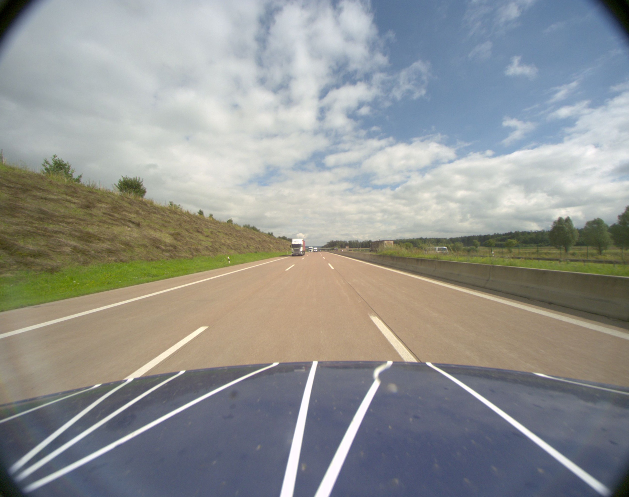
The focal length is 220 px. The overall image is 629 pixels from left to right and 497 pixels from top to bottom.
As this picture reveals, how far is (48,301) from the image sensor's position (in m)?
7.89

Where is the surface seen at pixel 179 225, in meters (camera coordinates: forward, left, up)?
(33.23, 20.56, 3.79)

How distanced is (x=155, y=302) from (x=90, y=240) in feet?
47.4

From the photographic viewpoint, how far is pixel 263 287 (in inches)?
381

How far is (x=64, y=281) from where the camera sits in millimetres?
11418

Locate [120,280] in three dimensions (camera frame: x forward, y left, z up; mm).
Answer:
(13077, 11531, -1759)

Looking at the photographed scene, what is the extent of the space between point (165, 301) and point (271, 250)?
63833 mm

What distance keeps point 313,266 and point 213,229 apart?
111 feet

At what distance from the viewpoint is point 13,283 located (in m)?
9.89

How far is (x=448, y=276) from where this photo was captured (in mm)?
9961

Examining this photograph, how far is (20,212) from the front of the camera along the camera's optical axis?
14.5 m

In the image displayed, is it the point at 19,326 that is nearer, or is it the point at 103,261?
the point at 19,326

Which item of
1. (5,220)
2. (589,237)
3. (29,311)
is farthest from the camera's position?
(589,237)

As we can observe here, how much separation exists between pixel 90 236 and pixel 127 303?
1452 centimetres

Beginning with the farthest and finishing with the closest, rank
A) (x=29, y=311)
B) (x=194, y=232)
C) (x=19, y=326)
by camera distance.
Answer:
(x=194, y=232) > (x=29, y=311) > (x=19, y=326)

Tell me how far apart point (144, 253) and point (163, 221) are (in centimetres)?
1370

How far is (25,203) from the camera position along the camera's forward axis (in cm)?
1581

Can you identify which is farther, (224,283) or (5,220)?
(5,220)

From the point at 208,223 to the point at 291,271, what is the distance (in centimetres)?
4011

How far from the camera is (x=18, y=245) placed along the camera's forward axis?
11.8 m

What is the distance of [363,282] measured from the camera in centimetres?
1051

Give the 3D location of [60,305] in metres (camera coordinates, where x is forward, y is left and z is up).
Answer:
(7.62, 8.82, -1.88)

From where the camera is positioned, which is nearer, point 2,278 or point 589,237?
point 2,278
